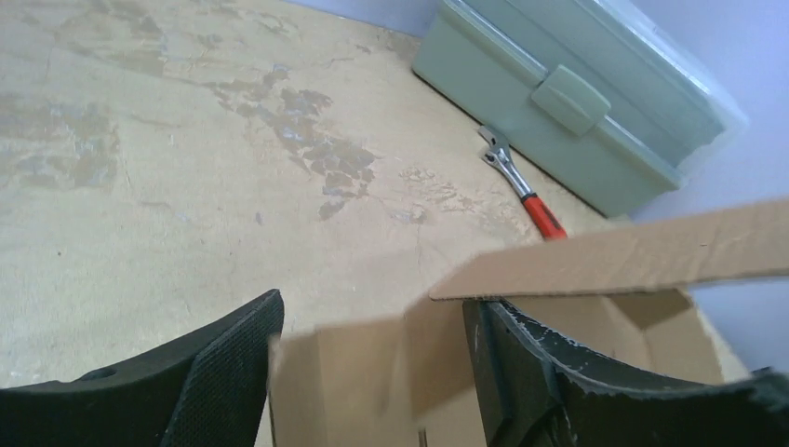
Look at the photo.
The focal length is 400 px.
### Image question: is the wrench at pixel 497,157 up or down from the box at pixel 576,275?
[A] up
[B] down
[A] up

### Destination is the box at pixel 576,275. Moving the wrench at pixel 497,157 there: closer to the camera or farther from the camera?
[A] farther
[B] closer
[B] closer

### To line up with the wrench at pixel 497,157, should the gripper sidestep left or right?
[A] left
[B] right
[B] right

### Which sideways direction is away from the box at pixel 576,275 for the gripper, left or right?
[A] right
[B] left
[B] left

